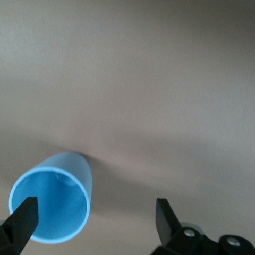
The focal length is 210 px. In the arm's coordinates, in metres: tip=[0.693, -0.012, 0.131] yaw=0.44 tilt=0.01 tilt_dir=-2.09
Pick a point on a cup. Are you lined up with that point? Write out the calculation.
Cup: pixel (51, 198)
Going straight down, the gripper lands at: (104, 158)
Error right in the image ≈ -0.068 m
Error up in the image ≈ -0.042 m
Image right, in the arm's axes = (cos(yaw), sin(yaw)) = (cos(0.44), sin(0.44)) = (0.905, 0.426)
Image up, in the arm's axes = (-sin(yaw), cos(yaw)) = (-0.426, 0.905)
Move = error right × image right + error up × image up = -0.068 × (0.905, 0.426) + (-0.042) × (-0.426, 0.905) = (-0.044, -0.067) m
Target = tip + move = (0.693, -0.012) + (-0.044, -0.067) = (0.649, -0.079) m
Distance to move = √((-0.044)² + (-0.067)²) = 0.080 m
Lined up (within 0.02 m)? 0.080 ≥ 0.02, so no
